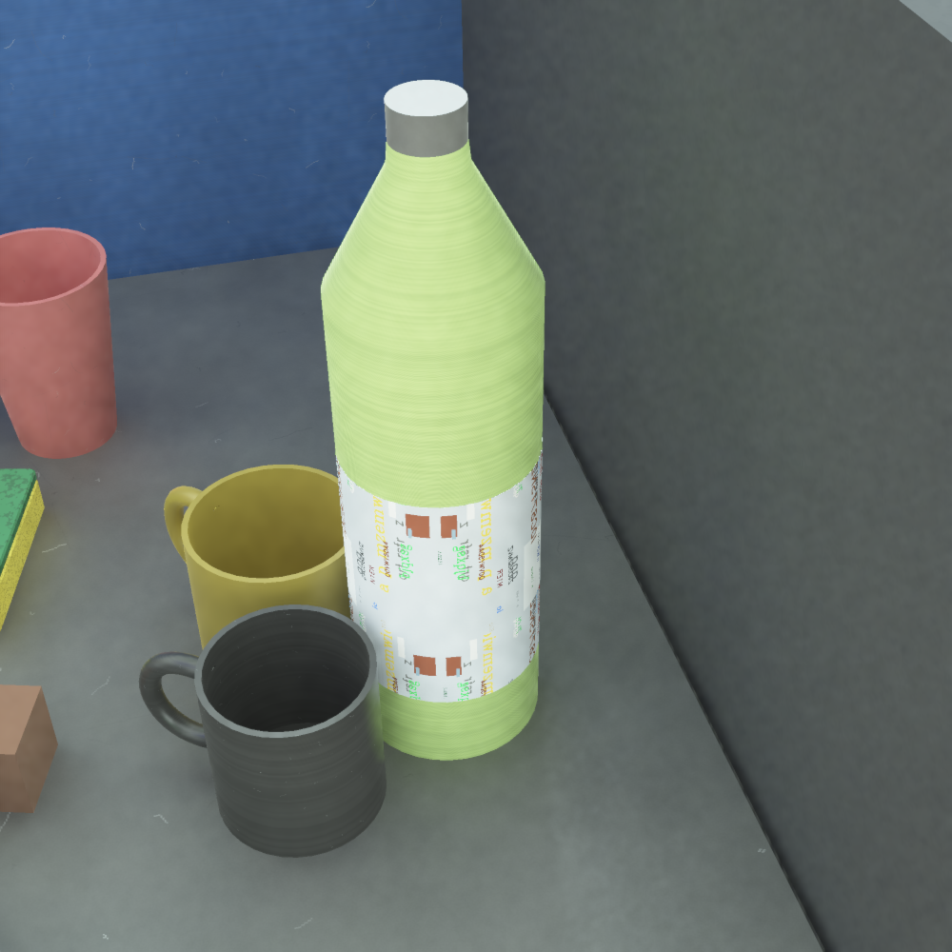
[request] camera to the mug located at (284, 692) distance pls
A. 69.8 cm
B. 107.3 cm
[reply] A
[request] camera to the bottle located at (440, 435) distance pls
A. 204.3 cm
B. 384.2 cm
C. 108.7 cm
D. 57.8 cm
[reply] D
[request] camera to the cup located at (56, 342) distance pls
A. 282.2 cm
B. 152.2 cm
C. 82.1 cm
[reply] C
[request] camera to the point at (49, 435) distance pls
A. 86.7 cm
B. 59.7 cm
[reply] A
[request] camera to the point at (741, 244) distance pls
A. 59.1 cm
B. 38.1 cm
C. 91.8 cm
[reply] A
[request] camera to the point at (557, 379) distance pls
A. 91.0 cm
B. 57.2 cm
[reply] A
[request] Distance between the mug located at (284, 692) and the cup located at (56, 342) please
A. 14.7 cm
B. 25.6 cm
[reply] B
